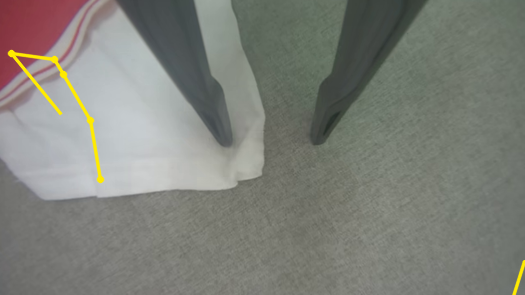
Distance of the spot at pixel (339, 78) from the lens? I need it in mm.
72 mm
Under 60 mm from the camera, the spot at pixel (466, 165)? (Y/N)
N
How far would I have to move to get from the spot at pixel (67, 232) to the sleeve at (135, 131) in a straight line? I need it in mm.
70 mm
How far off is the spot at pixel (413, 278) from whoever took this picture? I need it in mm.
107 mm
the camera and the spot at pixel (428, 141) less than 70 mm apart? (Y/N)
N
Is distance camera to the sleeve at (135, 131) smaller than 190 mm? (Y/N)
Y
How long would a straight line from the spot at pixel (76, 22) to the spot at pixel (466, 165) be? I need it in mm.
232 mm
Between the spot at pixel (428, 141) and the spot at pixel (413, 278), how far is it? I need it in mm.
76 mm
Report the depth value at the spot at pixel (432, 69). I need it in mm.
106 mm
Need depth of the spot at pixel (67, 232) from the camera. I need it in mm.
107 mm
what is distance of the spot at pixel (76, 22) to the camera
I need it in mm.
107 mm
